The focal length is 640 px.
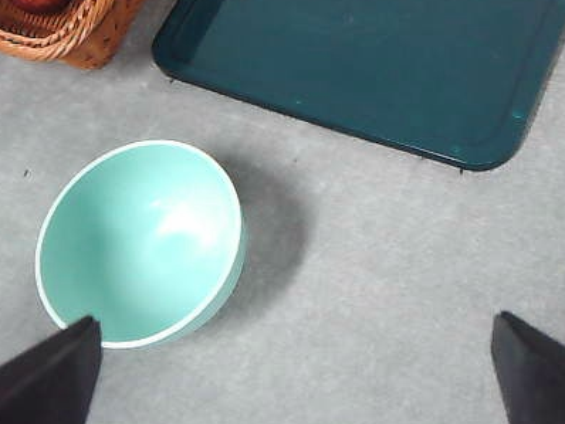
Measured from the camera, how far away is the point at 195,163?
0.374 m

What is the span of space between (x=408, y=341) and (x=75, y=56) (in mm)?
299

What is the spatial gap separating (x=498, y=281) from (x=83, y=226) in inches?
9.48

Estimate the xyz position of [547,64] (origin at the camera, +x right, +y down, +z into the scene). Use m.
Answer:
(0.160, -0.089, 0.381)

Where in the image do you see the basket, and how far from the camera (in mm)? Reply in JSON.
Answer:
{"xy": [73, 26], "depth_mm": 415}

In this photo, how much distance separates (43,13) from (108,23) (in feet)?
0.282

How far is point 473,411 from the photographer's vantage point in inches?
12.85

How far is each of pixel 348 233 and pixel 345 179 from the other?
36 millimetres

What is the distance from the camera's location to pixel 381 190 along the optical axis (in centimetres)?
38.5

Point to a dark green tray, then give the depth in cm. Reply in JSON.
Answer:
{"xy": [372, 26], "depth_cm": 42.8}

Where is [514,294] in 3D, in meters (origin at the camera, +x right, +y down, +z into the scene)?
(0.124, 0.044, 0.343)

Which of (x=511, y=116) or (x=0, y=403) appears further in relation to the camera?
(x=511, y=116)

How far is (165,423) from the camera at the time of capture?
14.39 inches

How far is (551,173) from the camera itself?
362 mm

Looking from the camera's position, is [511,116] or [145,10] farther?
[145,10]

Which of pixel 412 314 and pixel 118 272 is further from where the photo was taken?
pixel 118 272

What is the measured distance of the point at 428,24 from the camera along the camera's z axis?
41.7 cm

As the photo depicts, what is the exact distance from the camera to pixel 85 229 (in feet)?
1.266

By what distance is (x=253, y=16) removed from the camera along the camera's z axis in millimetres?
458

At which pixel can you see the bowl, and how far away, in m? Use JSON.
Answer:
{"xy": [139, 243], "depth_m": 0.405}
